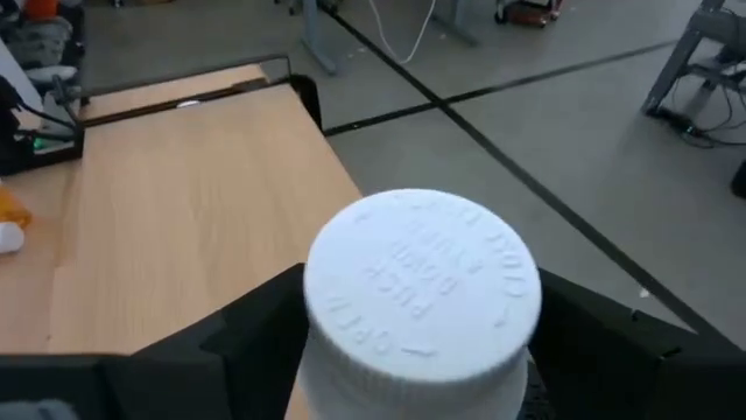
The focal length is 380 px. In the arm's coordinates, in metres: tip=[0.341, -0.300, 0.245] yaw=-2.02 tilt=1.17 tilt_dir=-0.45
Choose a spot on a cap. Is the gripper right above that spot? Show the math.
Cap: at (422, 280)
Spot straight below the gripper: (411, 276)
Error right in the image ≈ -0.001 m
Error up in the image ≈ -0.018 m
Image right, in the arm's axes = (cos(yaw), sin(yaw)) = (cos(-2.02), sin(-2.02)) = (-0.434, -0.901)
Image up, in the arm's axes = (-sin(yaw), cos(yaw)) = (0.901, -0.434)
Move = error right × image right + error up × image up = -0.001 × (-0.434, -0.901) + (-0.018) × (0.901, -0.434) = (-0.016, 0.009) m
Goal = tip + move = (0.341, -0.300) + (-0.016, 0.009) = (0.325, -0.291) m
Distance to move = √((-0.016)² + 0.009²) = 0.018 m
Lined up (within 0.02 m)? 0.018 < 0.02, so yes
